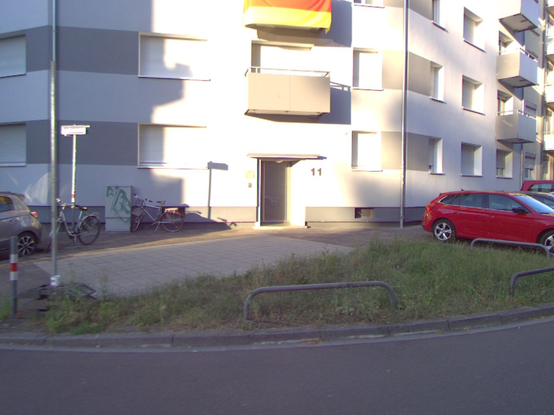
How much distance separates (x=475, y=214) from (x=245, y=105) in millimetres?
7513

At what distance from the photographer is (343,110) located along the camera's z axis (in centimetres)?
1472

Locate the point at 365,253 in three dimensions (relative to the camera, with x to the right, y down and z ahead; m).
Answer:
(1.80, 0.91, 8.87)

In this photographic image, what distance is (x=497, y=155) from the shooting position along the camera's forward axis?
823 inches

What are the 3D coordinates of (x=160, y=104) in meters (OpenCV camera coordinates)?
(-3.73, -3.19, 13.27)

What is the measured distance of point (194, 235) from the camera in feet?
39.7

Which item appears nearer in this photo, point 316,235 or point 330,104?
point 316,235

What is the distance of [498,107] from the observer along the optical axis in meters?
20.7

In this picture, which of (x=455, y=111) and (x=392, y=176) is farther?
(x=455, y=111)

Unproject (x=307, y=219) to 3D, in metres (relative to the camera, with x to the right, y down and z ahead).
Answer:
(1.03, 0.40, 14.71)

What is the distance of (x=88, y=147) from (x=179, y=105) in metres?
3.11

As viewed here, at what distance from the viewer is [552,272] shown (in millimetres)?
7119

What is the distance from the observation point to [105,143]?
12.9m

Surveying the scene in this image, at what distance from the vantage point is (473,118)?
62.1ft

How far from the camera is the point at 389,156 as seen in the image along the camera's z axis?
15.2 meters

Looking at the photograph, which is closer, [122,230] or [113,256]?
[113,256]

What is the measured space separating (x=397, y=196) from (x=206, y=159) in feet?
22.5

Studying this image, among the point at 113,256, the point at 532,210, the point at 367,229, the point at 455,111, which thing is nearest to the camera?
the point at 113,256

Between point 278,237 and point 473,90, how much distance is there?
1321 cm

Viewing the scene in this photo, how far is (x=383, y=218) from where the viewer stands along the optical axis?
15.3 m

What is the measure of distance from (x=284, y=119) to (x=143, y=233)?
19.1 feet

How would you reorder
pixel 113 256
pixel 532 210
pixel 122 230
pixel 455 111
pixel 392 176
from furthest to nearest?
pixel 455 111
pixel 392 176
pixel 122 230
pixel 532 210
pixel 113 256

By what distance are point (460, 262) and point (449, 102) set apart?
459 inches
